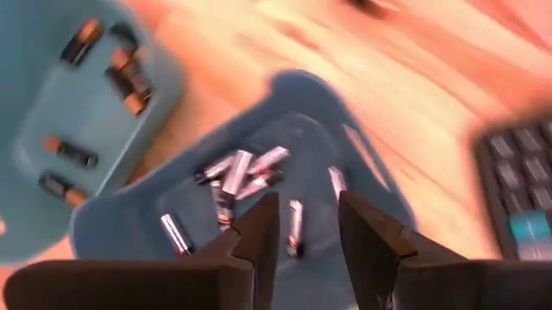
How far away does the point at [178, 193] sit from the point where this was shot? Answer in a sentence.
Answer:
Its depth is about 25.8cm.
How long would a straight line from the point at [56, 248] to the point at [200, 227] be? Tell me briefly.
Answer:
About 16.2cm.
Give me the range from the camera to the point at [56, 248]. Tell me briefly.
Answer:
28.5cm.
From the camera's point of view, is the point at [260, 251] or the point at [59, 46] farther away? Answer in a sentence.
Answer:
The point at [59, 46] is more distant.
How far into the scene is the point at [473, 220], counting from the camera? Answer in a sentence.
Answer:
That's 22.3cm.
The point at [55, 33] — depth? Tell me briefly.
Answer:
About 25.7cm from the camera.
distance camera the point at [200, 227]
Tell me briefly.
Answer:
25.6cm.
